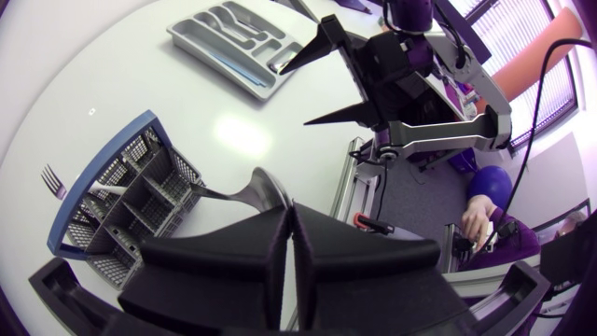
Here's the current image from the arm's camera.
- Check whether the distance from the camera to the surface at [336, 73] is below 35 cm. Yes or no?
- No
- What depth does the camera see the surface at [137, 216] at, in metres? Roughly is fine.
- About 0.23 m from the camera.
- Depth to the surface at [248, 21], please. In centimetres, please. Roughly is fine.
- The depth is 62 cm.
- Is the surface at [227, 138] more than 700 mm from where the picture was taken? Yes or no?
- No
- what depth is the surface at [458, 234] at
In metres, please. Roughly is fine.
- About 0.48 m.
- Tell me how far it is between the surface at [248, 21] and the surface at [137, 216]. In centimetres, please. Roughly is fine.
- Roughly 67 cm.
